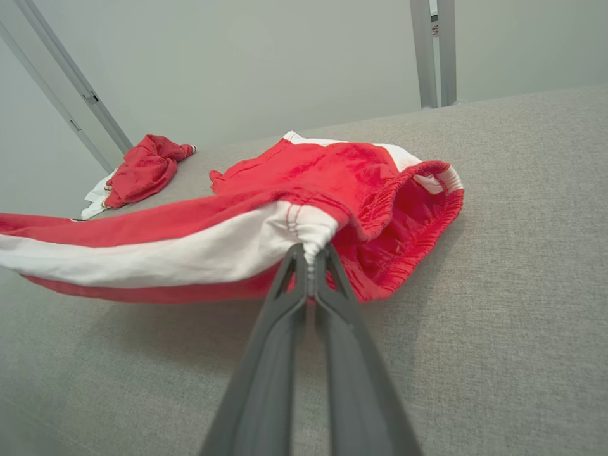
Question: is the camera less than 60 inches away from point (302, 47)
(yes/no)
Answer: yes

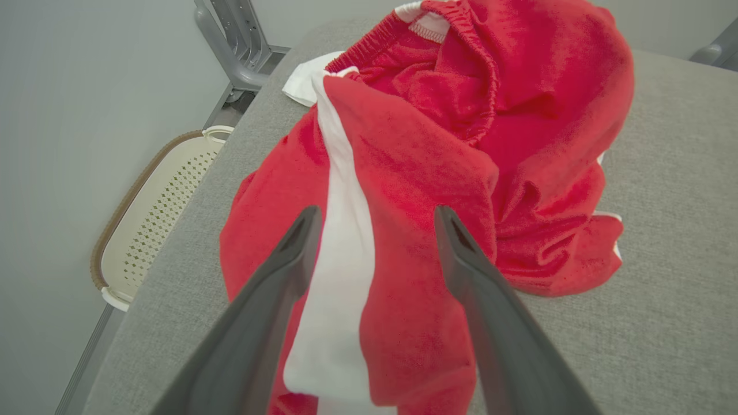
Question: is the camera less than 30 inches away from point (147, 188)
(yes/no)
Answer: yes

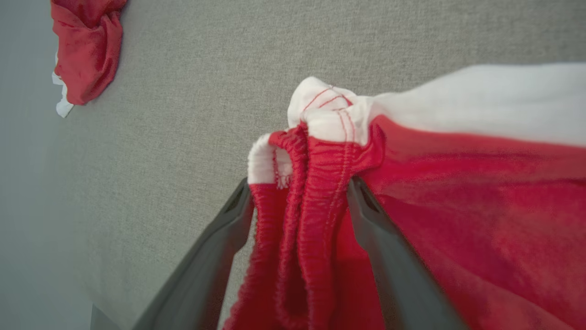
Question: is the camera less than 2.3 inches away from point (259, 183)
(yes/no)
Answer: no

